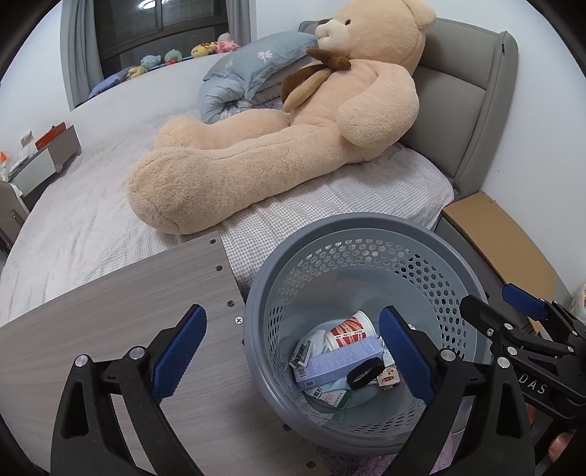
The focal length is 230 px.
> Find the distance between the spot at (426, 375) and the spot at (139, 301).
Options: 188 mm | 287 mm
287 mm
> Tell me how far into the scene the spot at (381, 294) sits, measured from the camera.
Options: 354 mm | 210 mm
354 mm
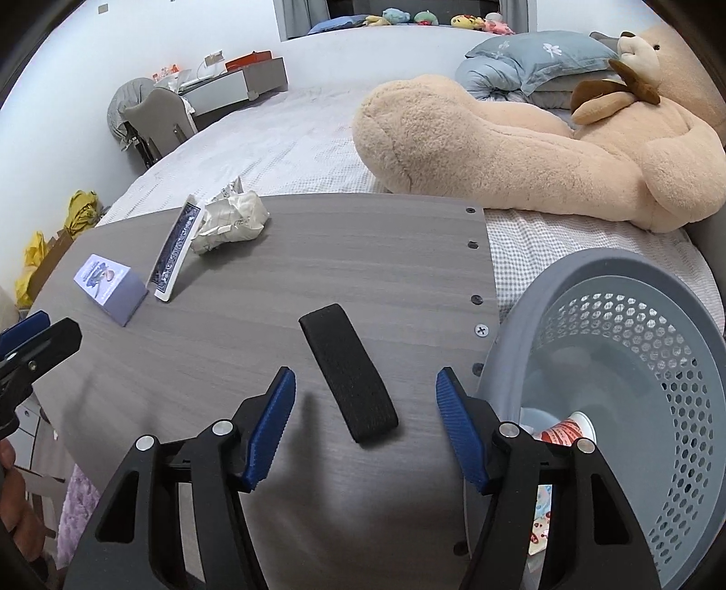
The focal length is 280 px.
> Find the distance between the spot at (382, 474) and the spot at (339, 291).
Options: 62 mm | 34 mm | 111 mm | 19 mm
111 mm
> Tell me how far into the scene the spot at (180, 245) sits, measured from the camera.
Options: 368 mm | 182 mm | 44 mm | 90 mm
182 mm
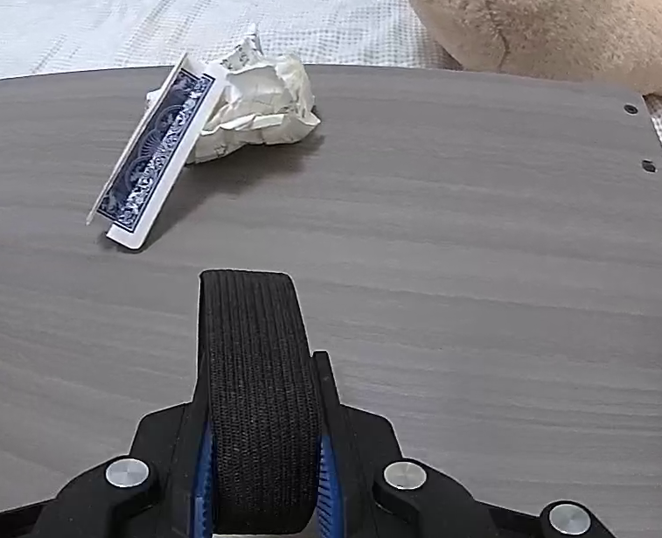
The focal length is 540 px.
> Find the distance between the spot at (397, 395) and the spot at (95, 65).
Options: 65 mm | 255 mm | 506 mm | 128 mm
506 mm
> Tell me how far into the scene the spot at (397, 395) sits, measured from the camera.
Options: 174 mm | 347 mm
174 mm
